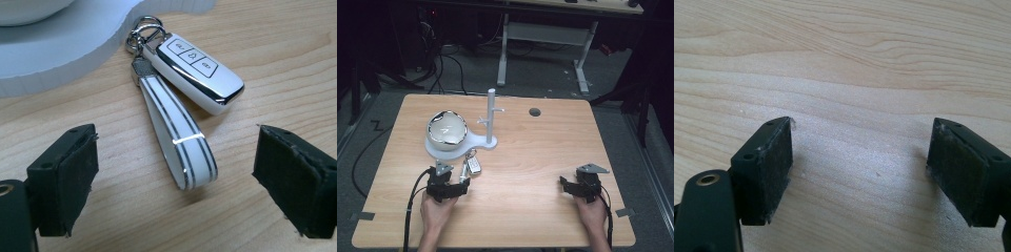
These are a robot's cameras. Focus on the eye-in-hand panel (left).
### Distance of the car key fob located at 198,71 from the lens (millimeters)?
134 mm

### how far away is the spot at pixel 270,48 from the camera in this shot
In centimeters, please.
19.6 cm

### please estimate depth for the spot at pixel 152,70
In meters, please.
0.146 m

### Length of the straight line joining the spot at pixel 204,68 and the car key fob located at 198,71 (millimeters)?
5 mm

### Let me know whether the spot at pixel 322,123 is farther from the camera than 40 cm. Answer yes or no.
no

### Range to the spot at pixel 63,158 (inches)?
2.6 in

